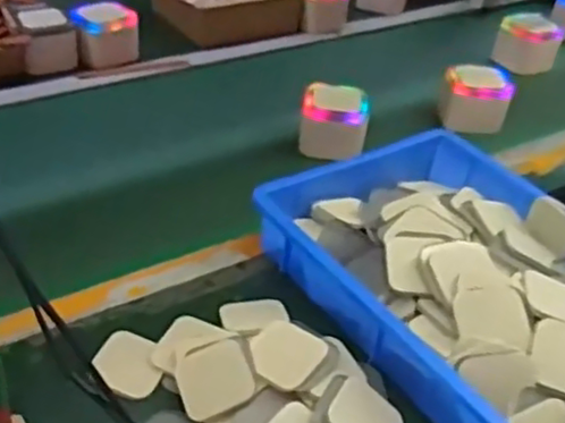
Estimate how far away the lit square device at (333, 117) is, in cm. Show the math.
Opposite edges: (331, 84), (331, 161)
True size ≈ 10.6 cm
Size in pixels = 161 - 84 = 77 px
Focal length ≈ 730 px
Distance from the camera = focal length × true size / size in pixels = 730 × 10.6 / 77 = 100.5 cm
